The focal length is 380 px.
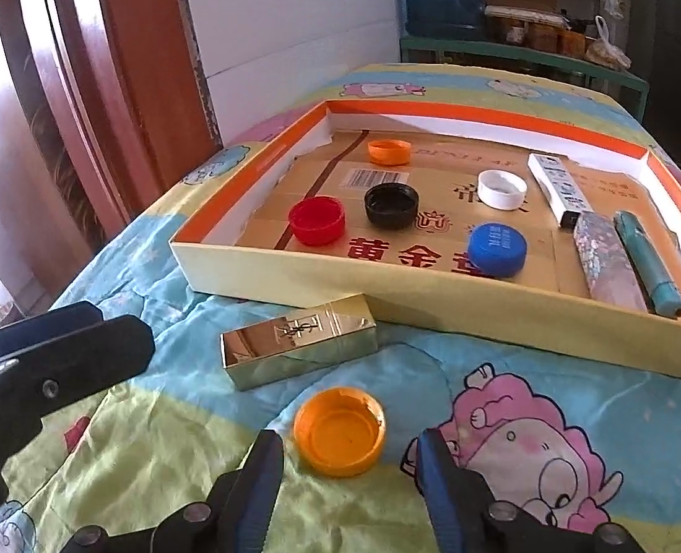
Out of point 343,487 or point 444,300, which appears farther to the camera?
point 444,300

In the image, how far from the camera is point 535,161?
9.37 inches

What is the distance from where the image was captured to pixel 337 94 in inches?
18.85

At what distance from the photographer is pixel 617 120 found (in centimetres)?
41.5

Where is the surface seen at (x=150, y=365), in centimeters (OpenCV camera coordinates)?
(-8.9, 3.8, 15.9)

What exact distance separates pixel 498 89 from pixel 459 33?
0.731 m

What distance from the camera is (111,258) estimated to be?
0.237 metres

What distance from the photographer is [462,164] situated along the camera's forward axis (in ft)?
0.865

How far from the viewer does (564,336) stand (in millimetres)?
131

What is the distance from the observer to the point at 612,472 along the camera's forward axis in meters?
0.097

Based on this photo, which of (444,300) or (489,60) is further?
(489,60)

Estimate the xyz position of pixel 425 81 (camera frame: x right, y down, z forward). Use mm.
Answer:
(124, -302, 517)

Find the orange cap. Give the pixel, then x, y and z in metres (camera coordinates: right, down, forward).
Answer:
[338, 432], at (-0.001, 0.053, 0.122)

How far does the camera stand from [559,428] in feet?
0.373

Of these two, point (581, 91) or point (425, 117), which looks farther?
point (581, 91)

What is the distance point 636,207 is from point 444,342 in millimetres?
209

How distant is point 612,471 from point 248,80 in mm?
469

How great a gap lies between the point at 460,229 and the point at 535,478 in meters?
0.138
